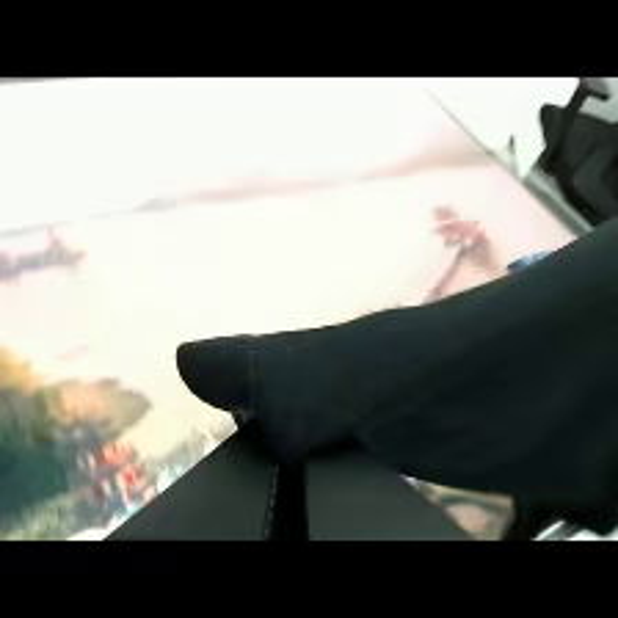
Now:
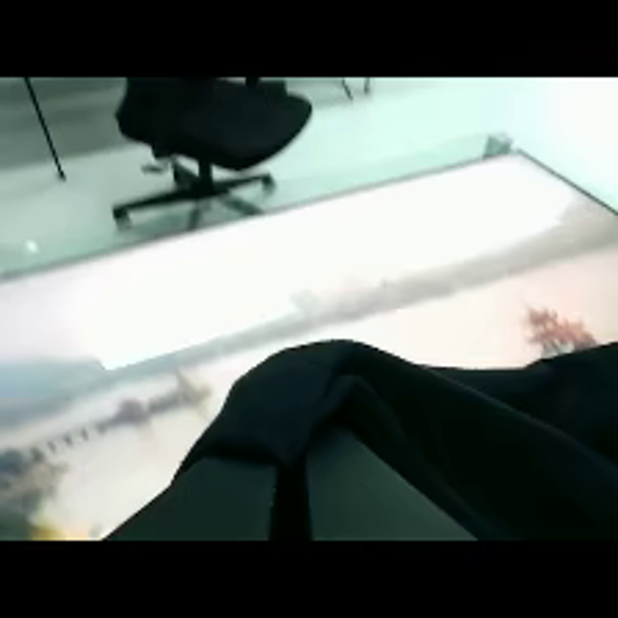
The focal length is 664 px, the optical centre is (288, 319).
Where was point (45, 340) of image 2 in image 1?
out of view
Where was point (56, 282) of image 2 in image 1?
out of view
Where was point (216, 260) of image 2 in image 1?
[62, 106]
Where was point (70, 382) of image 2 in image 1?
out of view
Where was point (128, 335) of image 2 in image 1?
out of view
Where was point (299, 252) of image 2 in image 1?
[160, 113]
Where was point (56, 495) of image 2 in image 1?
out of view
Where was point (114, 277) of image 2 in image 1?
out of view
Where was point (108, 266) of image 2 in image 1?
out of view
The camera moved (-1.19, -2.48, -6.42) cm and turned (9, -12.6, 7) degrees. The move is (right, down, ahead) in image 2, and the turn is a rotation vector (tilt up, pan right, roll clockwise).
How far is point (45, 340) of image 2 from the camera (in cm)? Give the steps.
In image 1: out of view, so can't triangulate
Estimated depth: about 97.2 cm
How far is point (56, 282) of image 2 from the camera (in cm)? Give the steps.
In image 1: out of view, so can't triangulate
Estimated depth: about 106.6 cm
